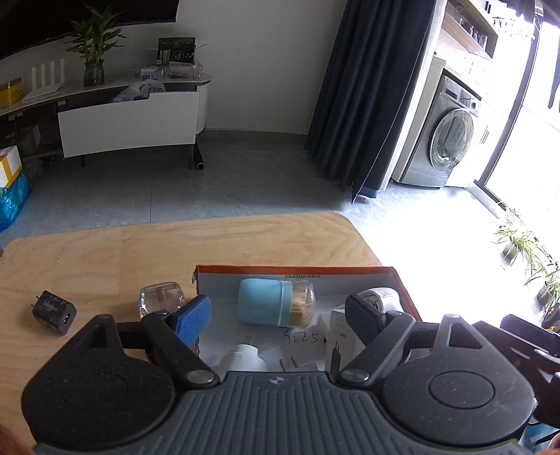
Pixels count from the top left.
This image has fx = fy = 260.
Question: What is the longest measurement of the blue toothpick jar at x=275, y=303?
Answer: About 71 mm.

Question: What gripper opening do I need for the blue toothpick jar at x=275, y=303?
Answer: About 43 mm.

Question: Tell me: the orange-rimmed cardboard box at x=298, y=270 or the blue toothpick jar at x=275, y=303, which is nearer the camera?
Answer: The blue toothpick jar.

